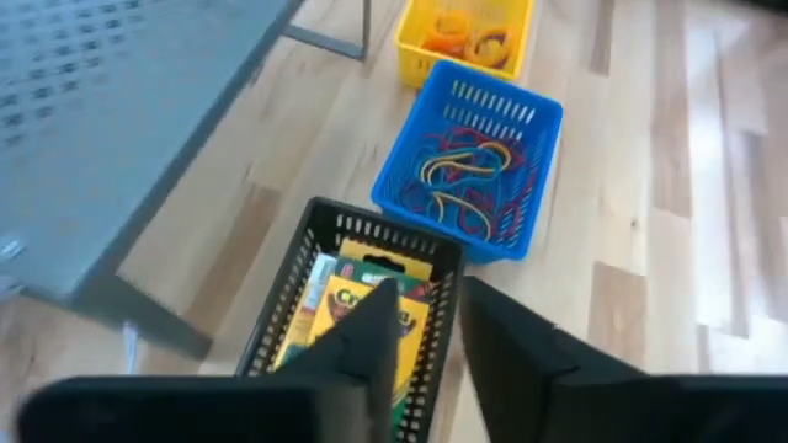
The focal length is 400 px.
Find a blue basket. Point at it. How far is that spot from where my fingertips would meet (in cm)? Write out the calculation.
Where the fingertips would meet: at (433, 295), depth ≈ 11.0 cm
Blue basket: at (469, 100), depth ≈ 35.6 cm
Forward = object depth - fingertip depth = 35.6 - 11.0 = 24.6 cm
Right of the fingertips ≈ 5.5 cm
Down from the fingertips ≈ -13.1 cm
Distance = √(forward² + right² + down²) = √(24.6² + 5.5² + (-13.1)²) = 28.4 cm
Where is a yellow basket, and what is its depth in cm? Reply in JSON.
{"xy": [416, 69], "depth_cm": 36.7}
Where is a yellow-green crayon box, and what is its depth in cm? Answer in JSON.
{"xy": [342, 294], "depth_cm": 27.2}
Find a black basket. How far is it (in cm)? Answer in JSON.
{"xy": [335, 222], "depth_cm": 28.5}
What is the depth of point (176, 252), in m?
0.30
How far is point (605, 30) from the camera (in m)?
0.47
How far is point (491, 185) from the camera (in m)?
0.34
